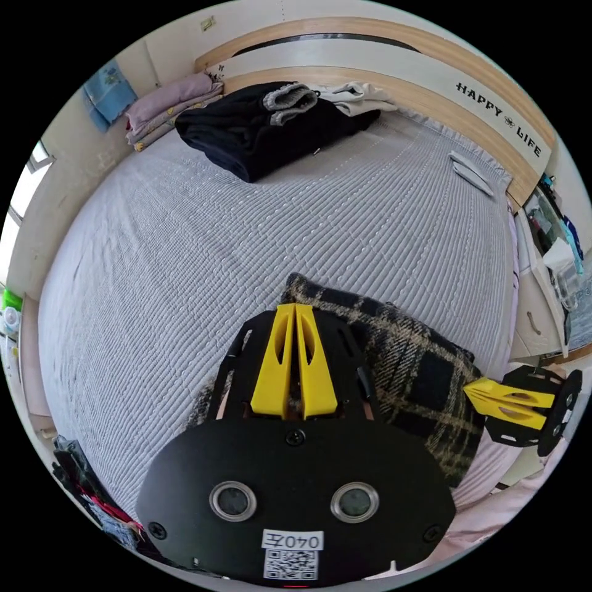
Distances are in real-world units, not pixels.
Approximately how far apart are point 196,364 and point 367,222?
0.215 metres

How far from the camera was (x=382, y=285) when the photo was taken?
0.139 meters

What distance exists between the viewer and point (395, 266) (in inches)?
5.63

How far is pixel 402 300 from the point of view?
13.3cm

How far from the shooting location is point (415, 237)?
15.1cm

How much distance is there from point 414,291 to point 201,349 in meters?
0.196

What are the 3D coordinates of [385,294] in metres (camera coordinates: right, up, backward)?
(0.073, 0.005, -0.137)

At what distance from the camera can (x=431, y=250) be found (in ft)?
0.474

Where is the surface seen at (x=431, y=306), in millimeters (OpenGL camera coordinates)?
(118, -5, -129)

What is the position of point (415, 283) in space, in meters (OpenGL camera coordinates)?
(0.105, 0.015, -0.136)

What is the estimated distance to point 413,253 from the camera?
0.475 feet

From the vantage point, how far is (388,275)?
0.463 feet

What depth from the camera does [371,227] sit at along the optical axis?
0.520ft

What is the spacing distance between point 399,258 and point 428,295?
4.4 centimetres

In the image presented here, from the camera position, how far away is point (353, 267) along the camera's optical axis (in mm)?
147
